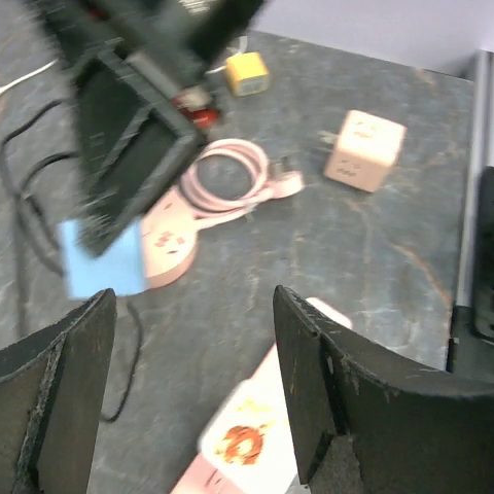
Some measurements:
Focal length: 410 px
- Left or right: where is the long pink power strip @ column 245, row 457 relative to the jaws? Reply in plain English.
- The long pink power strip @ column 245, row 457 is positioned to the gripper's right.
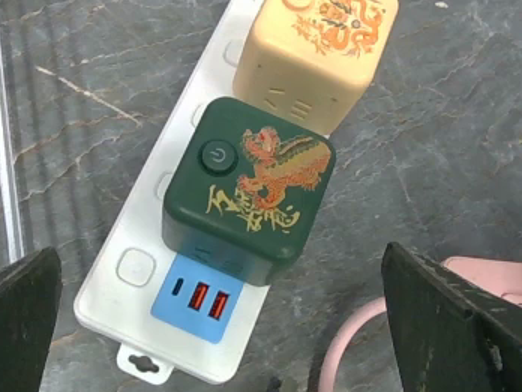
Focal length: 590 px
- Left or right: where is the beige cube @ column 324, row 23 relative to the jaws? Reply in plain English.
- The beige cube @ column 324, row 23 is positioned to the gripper's right.
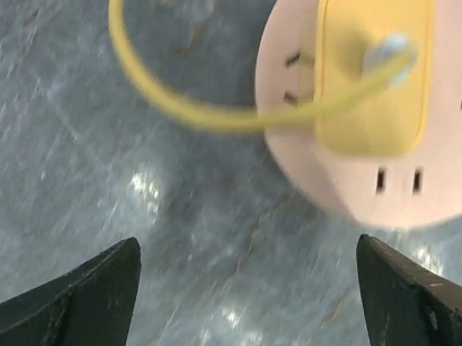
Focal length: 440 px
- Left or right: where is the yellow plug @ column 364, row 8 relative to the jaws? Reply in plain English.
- The yellow plug @ column 364, row 8 is positioned to the gripper's right.
